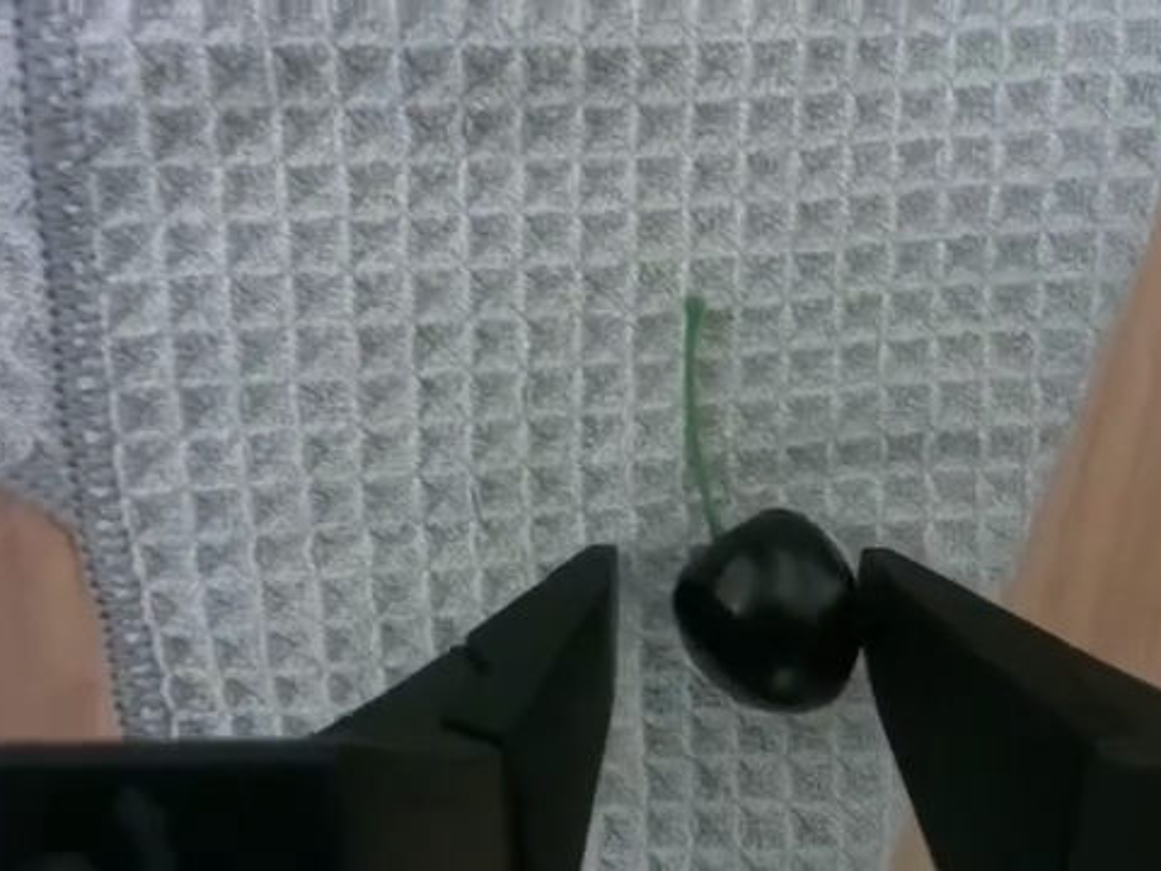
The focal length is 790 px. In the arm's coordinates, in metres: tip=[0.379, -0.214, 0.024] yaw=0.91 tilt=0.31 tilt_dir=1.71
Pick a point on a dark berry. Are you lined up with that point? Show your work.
Dark berry: at (770, 603)
Going straight down, the gripper lands at: (741, 575)
Gap right in the image ≈ 0.000 m
Gap up in the image ≈ 0.000 m
Image right, in the arm's axes = (cos(yaw), sin(yaw)) = (cos(0.91), sin(0.91)) = (0.614, 0.790)
Image up, in the arm's axes = (-sin(yaw), cos(yaw)) = (-0.790, 0.614)
Move = gap right × image right + gap up × image up = 0.000 × (0.614, 0.790) + 0.000 × (-0.790, 0.614) = (0.000, 0.000) m
Target = tip + move = (0.379, -0.214) + (0.000, 0.000) = (0.379, -0.214) m
Length of the move = √(0.000² + 0.000²) = 0.000 m
Lined up (within 0.02 m)? 0.000 < 0.02, so yes
